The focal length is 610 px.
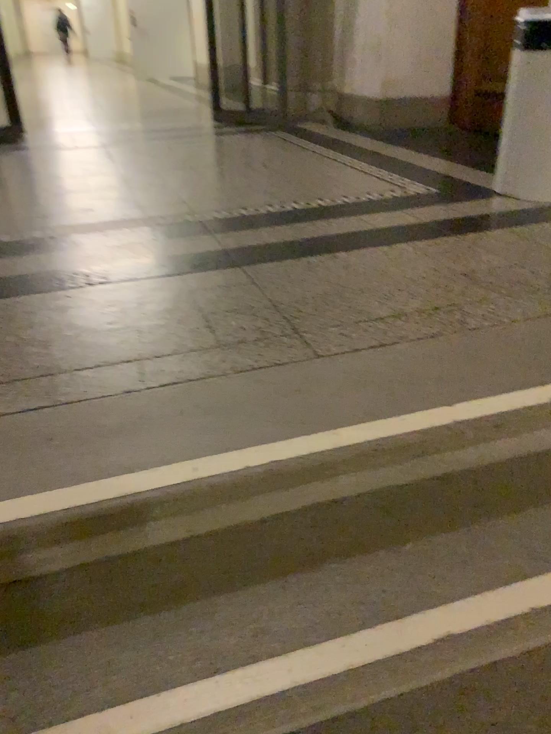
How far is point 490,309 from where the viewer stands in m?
1.62

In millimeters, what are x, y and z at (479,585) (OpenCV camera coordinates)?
(343, 379, 1019)

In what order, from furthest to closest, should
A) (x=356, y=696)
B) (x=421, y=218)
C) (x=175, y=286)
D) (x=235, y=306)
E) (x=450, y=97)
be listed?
(x=450, y=97) > (x=421, y=218) > (x=175, y=286) > (x=235, y=306) > (x=356, y=696)

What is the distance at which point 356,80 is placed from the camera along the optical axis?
4641 millimetres

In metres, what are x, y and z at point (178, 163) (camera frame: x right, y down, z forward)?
(-0.58, -1.17, 3.64)

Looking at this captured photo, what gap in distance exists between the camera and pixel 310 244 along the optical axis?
7.21 feet

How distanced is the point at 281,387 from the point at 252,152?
2975 millimetres

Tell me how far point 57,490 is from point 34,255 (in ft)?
4.61

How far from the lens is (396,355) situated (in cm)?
141

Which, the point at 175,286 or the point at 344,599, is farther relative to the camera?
the point at 175,286

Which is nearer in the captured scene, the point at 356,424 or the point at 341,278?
the point at 356,424

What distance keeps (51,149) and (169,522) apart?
12.7 feet

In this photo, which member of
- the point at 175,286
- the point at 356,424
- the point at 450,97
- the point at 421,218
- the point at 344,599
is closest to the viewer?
the point at 344,599

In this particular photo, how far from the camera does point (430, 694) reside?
3.34 feet

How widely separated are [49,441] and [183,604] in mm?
405

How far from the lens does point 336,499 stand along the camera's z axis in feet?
3.97

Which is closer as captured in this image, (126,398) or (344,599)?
(344,599)

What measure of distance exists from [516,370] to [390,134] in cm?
349

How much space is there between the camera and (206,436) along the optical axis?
115 centimetres

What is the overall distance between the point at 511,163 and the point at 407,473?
73.1 inches

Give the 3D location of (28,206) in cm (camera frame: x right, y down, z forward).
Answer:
(-115, -72, 286)

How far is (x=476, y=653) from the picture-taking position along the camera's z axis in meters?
0.96

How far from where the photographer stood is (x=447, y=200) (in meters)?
2.68
